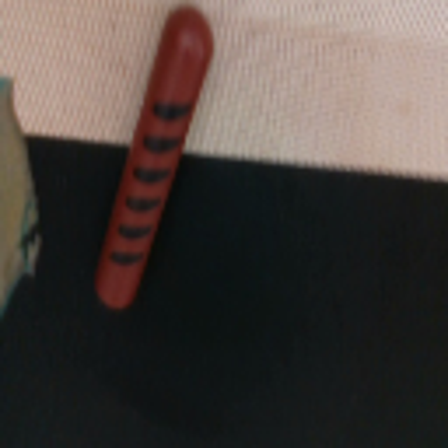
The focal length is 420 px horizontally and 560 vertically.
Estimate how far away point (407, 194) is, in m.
0.198
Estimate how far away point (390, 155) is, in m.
0.191
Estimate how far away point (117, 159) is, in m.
0.193
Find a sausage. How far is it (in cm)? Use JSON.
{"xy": [155, 159], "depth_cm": 17.2}
